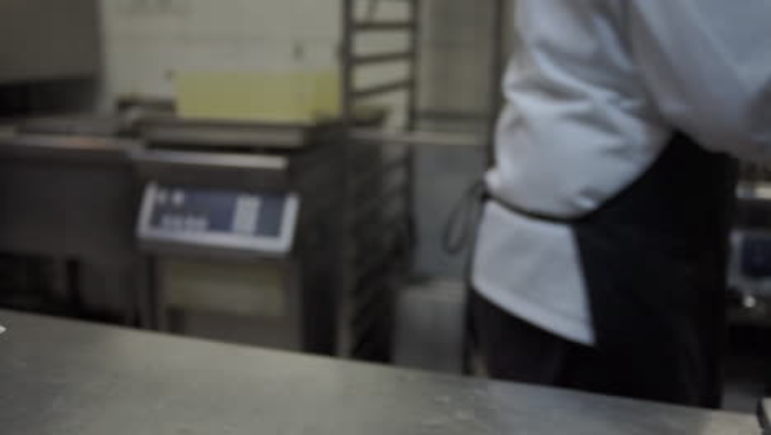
Let me know the depth of the black apron. In metres, please.
2.21
Check whether the distance from the camera to the commercial kitchen appliance at pixel [244, 229] is below 6 metres. True or false?
True.
What is the distance between the camera and the blue control panel display at pixel [218, 218] (metres)?
2.99
